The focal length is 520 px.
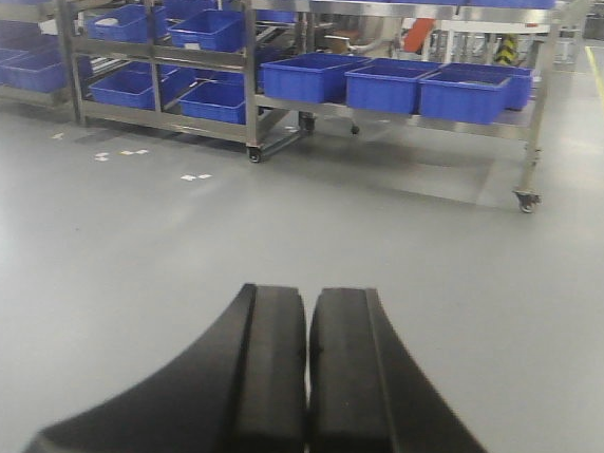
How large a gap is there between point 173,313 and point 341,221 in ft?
2.67

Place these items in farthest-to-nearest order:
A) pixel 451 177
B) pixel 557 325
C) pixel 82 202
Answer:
pixel 451 177
pixel 82 202
pixel 557 325

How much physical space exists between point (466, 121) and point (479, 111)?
0.570 feet

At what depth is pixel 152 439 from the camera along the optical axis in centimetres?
6.5

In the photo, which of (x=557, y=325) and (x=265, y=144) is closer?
(x=557, y=325)

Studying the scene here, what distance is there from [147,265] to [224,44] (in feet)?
4.61

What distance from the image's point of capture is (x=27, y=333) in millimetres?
1631

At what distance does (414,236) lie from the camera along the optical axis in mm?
2042

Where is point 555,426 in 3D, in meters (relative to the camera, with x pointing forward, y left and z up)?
(1.320, -0.621, -0.487)

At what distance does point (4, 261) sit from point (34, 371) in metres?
0.68

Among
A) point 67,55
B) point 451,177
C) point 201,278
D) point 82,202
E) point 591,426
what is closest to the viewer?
point 591,426

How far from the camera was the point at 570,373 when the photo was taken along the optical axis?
4.720 feet

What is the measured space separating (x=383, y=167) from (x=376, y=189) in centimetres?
33.0

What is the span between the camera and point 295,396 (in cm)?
8.7

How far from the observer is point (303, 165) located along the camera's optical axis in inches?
114.19

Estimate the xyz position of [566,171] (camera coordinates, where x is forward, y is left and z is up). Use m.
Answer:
(2.837, -1.424, 0.298)

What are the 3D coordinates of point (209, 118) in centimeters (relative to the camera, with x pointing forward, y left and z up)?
(293.6, 52.4, 61.3)

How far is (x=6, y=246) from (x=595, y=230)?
2419 mm

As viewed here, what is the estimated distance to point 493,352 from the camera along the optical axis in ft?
4.98

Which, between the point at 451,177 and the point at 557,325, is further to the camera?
the point at 451,177

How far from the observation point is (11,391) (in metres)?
1.45

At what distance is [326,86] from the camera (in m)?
2.41
